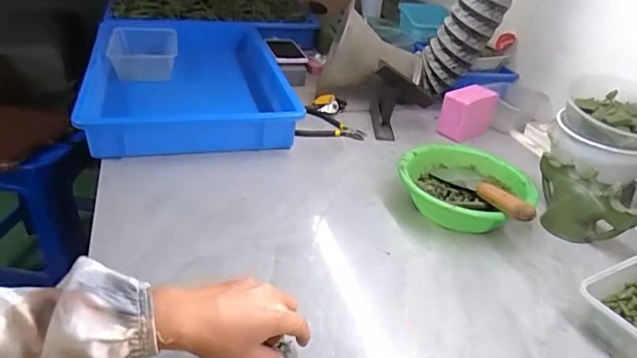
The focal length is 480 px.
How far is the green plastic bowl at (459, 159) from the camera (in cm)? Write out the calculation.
Edge pixels: (400, 159), (536, 204)
True size ≈ 22.8 cm
Size in pixels = sqrt((536 - 400)^2 + (204 - 159)^2) = 143 px
Depth = focal length * true size / size in pixels = 480 * 22.8 / 143 = 76.5 cm
